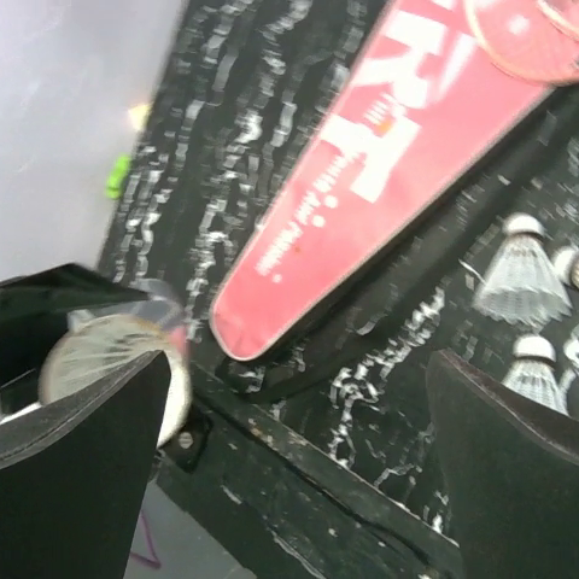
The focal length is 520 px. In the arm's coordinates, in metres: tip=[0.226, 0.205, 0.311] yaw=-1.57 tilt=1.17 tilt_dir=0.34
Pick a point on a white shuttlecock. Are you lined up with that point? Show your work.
White shuttlecock: at (524, 294)
Going straight down, the gripper lands at: (548, 383)
Gap right in the image: about -0.008 m
Gap up in the image: about 0.062 m
Image right, in the arm's axes = (cos(yaw), sin(yaw)) = (cos(-1.57), sin(-1.57)) = (0.001, -1.000)
Image up, in the arm's axes = (-sin(yaw), cos(yaw)) = (1.000, 0.001)
Move = gap right * image right + gap up * image up = -0.008 * (0.001, -1.000) + 0.062 * (1.000, 0.001) = (0.062, 0.008) m
Target = tip + move = (0.226, 0.205) + (0.062, 0.008) = (0.288, 0.213) m
Distance to move = sqrt(0.062^2 + 0.008^2) = 0.063 m
Lined up (within 0.02 m)? 0.063 >= 0.02, so no
